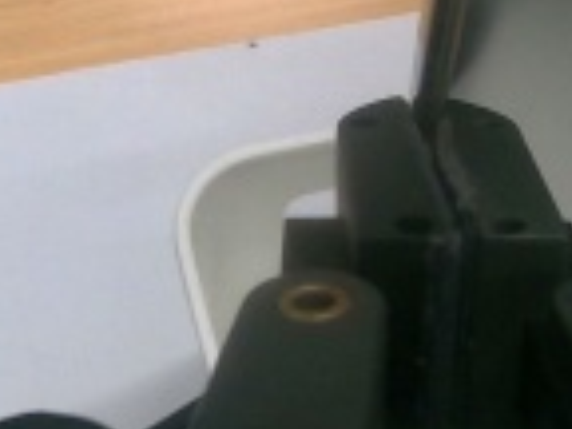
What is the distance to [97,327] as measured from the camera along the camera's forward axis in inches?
10.65

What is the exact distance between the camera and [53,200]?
291mm

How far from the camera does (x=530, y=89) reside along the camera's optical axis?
4.89 inches

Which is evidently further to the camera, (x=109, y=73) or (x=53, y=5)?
(x=53, y=5)

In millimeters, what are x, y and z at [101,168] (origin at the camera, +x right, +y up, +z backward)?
(-61, 15, -298)

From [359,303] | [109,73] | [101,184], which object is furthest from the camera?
[109,73]

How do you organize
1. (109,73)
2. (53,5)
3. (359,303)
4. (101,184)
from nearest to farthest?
1. (359,303)
2. (101,184)
3. (109,73)
4. (53,5)

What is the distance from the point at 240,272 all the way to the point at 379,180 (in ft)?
0.34

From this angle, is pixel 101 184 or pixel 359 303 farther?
pixel 101 184

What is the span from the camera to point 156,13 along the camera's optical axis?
0.36 meters

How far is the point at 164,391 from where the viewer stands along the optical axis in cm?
26.1

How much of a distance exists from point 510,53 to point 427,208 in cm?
3.6

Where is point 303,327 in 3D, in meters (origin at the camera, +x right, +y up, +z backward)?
(0.002, -0.010, -0.077)

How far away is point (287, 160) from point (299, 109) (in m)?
0.12

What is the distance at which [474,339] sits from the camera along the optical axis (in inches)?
3.41

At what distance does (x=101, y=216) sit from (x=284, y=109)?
0.07 m

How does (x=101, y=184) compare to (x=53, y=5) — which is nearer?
(x=101, y=184)

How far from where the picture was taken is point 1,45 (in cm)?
34.8

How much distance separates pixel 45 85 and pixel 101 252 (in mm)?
69

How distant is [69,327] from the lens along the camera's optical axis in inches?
10.64

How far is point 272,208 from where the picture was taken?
20.0 centimetres

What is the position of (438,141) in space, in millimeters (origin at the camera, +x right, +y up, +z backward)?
(20, 9, -111)
